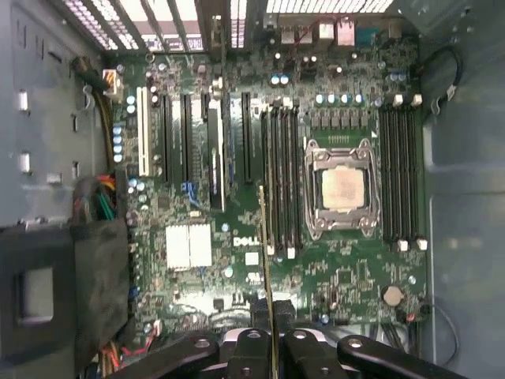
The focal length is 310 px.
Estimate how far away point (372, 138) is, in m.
0.328
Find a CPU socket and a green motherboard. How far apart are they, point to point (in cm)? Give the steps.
CPU socket: pixel (341, 193), depth ≈ 31.9 cm
Green motherboard: pixel (316, 128), depth ≈ 32.4 cm
Gap in the image plane ≈ 7.2 cm
Depth gap = 32.4 - 31.9 = 0.5 cm
Straight-line distance = √(gap in the image plane² + depth gap²) = √(7.2² + 0.5²) = 7.2 cm
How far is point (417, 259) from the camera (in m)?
0.330
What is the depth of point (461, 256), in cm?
28.2
